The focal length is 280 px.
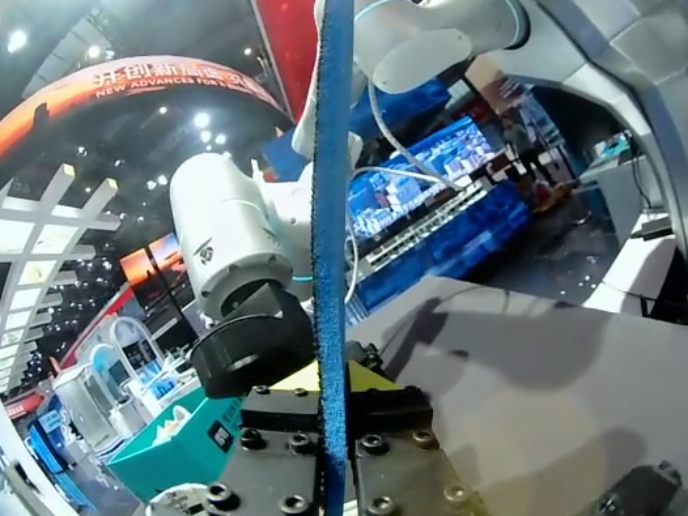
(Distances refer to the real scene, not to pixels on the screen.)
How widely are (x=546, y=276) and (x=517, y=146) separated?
7.118 feet

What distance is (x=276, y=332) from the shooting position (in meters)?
0.156

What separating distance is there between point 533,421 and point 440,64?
423mm

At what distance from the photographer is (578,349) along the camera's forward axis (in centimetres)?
21.4

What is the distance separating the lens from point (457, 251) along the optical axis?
2.414m

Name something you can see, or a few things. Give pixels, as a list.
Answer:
- insole [330,210]

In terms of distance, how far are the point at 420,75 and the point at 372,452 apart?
1.229 ft

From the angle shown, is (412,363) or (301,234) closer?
(301,234)

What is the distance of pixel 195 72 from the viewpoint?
3117 millimetres

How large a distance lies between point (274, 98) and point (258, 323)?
5.845 metres

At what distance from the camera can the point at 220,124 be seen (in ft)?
15.367

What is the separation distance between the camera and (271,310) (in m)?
0.186

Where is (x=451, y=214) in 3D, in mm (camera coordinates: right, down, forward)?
(997, -402, 2412)

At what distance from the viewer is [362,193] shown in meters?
2.420

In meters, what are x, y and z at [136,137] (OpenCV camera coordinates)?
(-3.728, -2.170, 3.587)

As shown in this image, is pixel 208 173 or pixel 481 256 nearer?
pixel 208 173

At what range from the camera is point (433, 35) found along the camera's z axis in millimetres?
232

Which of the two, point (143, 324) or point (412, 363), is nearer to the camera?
point (412, 363)
